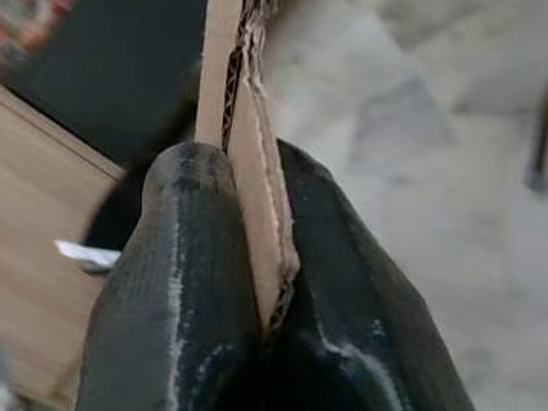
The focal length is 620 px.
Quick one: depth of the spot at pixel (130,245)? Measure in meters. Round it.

Approx. 0.07 m

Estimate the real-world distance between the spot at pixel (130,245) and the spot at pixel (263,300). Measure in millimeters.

Approx. 16 mm

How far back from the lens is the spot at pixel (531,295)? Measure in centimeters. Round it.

Approx. 90 cm

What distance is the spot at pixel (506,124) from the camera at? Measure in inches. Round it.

Approx. 41 in

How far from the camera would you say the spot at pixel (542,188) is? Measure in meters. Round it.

Approx. 0.95 m

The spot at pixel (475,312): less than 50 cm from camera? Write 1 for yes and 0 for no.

0

